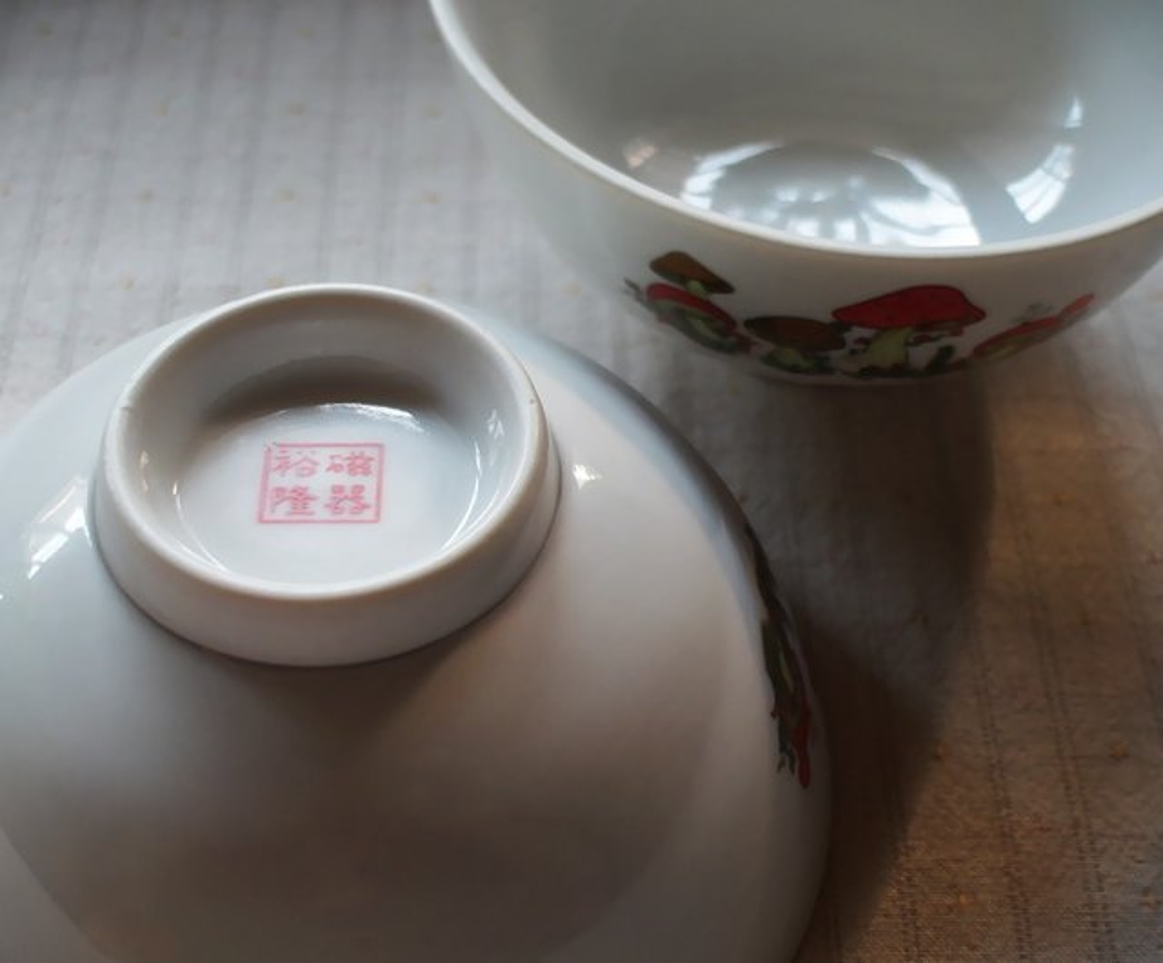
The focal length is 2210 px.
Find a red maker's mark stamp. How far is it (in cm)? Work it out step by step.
Position in the image: (320, 484)
Edge pixels: (260, 487), (382, 478)
Apparent span = sqrt((382 - 260)**2 + (487 - 478)**2) = 122 px
Actual span ~ 1.4 cm
Depth = focal length * actual span / apparent span = 2210 * 1.4 / 122 = 25.4 cm
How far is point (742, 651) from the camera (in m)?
0.260
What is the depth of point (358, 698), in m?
0.237
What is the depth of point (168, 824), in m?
0.237
